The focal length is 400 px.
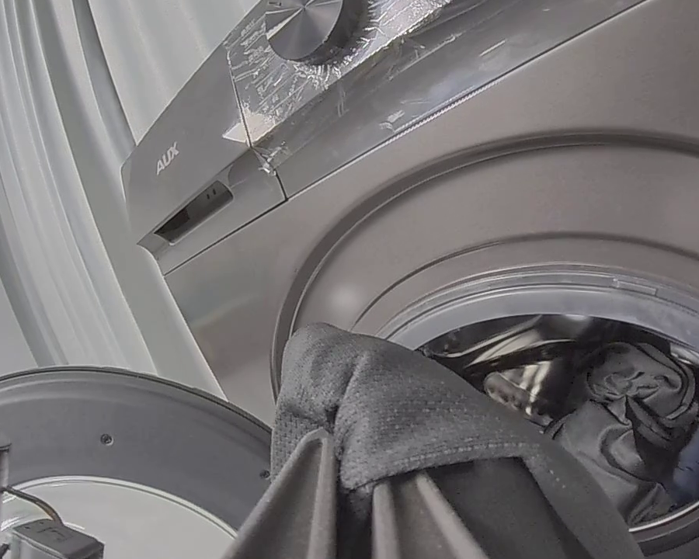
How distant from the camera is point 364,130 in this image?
0.203m

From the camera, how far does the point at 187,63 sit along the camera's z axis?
0.888 meters

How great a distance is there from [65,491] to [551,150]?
406mm

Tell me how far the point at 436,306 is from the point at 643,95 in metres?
0.150

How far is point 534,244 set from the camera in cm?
19.4

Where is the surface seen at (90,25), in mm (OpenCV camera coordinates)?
(-930, -873, 1094)

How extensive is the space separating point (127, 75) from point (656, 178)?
4.358 ft

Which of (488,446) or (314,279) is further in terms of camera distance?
(314,279)

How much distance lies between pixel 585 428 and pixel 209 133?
437 millimetres

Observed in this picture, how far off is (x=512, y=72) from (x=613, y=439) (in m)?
0.358

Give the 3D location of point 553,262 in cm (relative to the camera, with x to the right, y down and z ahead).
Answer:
(10.3, -0.6, 19.2)

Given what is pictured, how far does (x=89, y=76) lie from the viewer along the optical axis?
42.67 inches

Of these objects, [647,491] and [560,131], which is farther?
[647,491]

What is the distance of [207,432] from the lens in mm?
305

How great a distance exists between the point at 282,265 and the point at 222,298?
9.0cm

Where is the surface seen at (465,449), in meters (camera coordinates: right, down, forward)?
(0.023, 0.034, 0.078)

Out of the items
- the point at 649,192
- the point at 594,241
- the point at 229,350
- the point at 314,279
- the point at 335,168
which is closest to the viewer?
the point at 649,192

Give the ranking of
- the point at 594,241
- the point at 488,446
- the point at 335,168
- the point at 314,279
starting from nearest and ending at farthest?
the point at 488,446 < the point at 594,241 < the point at 335,168 < the point at 314,279

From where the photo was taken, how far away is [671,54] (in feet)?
0.385

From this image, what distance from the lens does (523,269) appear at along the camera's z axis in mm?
201

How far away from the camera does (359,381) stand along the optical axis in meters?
0.095

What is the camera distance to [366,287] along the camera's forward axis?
264mm
